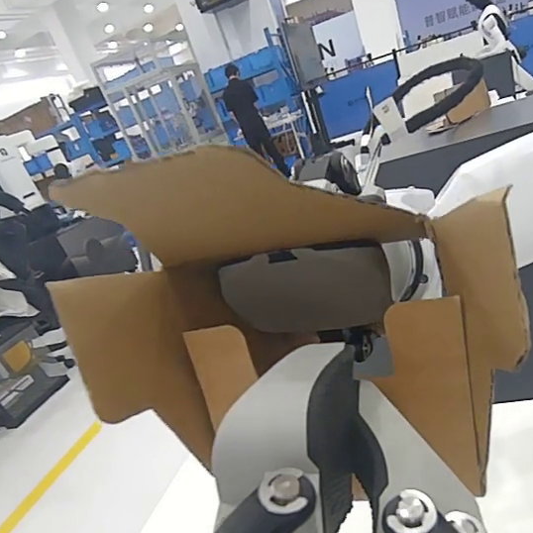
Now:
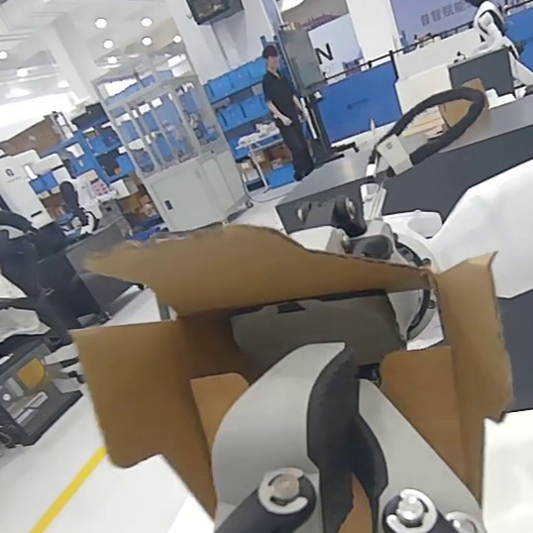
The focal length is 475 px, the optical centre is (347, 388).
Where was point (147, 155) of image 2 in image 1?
[144, 141]
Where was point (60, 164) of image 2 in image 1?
[56, 146]
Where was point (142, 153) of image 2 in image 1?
[139, 139]
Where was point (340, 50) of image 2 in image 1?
[343, 46]
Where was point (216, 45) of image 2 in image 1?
[218, 34]
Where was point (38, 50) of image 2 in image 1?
[37, 31]
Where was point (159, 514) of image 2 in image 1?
[144, 501]
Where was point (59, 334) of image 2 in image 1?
[48, 316]
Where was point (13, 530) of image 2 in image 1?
out of view
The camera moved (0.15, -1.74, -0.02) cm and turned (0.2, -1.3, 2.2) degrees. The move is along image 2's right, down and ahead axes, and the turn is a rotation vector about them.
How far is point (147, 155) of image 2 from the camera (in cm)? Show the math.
In image 1: (144, 141)
Lens distortion: too large to triangulate
Depth ≈ 528.2 cm
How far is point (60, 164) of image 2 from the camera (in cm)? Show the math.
In image 1: (56, 146)
Lens distortion: too large to triangulate
Depth ≈ 418.1 cm
